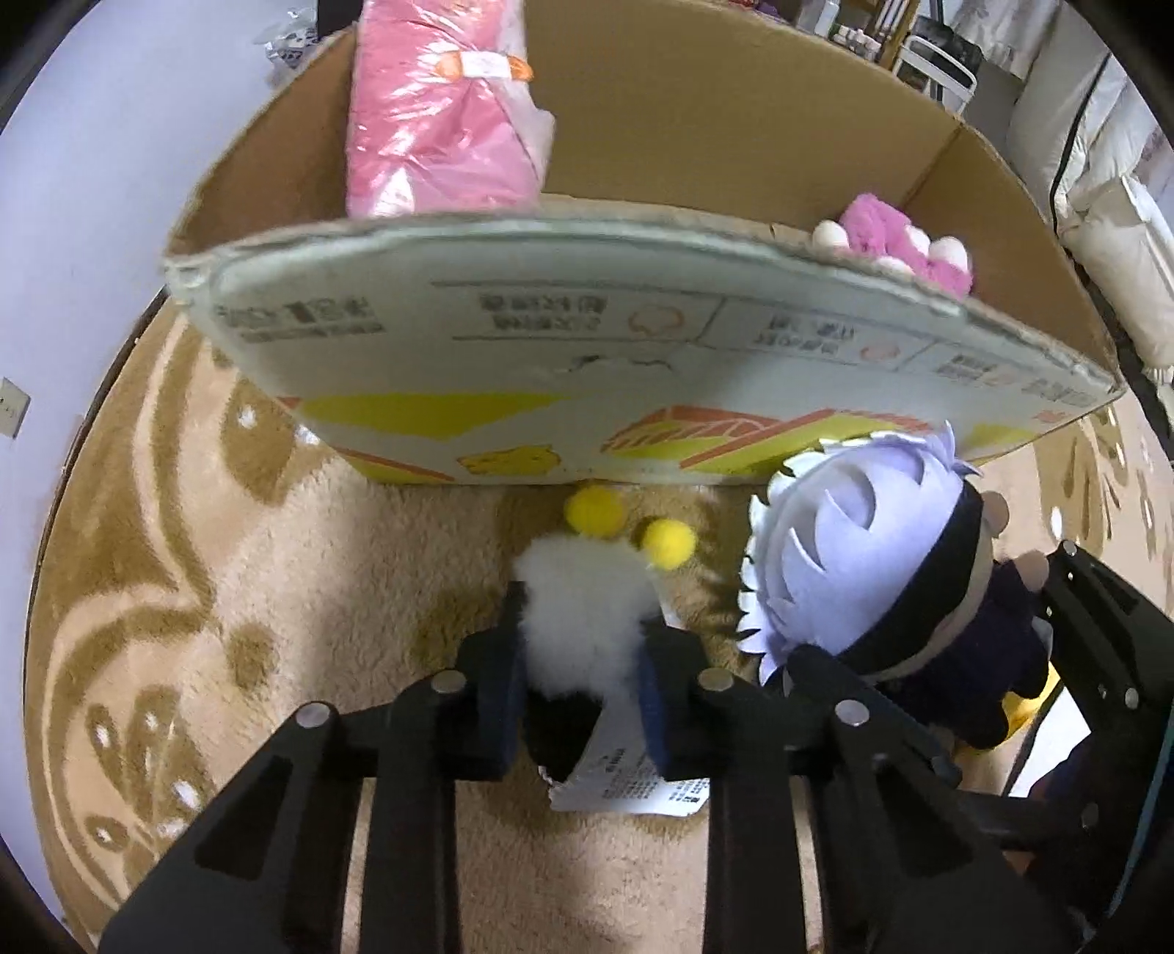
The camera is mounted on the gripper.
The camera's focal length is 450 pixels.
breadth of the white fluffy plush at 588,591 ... 3.2cm
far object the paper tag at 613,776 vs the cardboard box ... The paper tag
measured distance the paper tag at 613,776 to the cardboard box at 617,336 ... 9.5cm
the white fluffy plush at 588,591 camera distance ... 10.7cm
